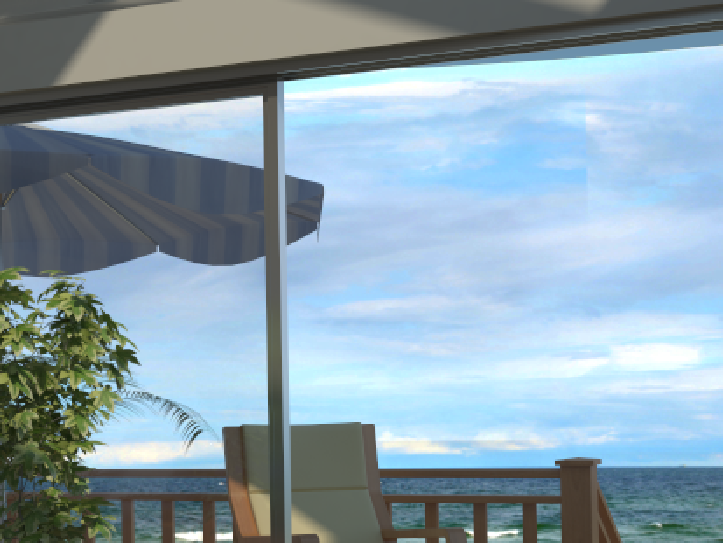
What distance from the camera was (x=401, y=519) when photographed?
34.9 feet

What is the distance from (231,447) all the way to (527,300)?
6.45 metres

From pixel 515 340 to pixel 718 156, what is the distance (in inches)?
69.9

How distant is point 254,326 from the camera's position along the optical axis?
4.46 meters

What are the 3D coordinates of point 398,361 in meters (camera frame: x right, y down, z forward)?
(0.25, 0.62, 10.75)

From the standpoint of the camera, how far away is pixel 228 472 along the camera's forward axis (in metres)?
4.45

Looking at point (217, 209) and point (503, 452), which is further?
point (503, 452)

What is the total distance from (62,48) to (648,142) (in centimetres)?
668

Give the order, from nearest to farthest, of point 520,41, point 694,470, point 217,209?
point 520,41 → point 217,209 → point 694,470

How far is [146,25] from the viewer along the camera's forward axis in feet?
14.8

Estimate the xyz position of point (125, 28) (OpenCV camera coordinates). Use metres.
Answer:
(-0.69, -0.70, 4.54)

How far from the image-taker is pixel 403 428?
10.7 meters

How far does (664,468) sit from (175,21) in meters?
6.80

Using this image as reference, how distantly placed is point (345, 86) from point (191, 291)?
6534 millimetres

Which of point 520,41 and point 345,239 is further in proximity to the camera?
point 345,239

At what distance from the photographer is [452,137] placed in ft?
35.7

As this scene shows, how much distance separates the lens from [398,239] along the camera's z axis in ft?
35.5

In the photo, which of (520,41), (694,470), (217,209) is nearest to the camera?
(520,41)

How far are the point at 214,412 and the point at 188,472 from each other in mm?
194

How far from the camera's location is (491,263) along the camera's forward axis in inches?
424

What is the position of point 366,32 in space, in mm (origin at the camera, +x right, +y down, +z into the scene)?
(10, -643, 4276)

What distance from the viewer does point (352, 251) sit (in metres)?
10.8
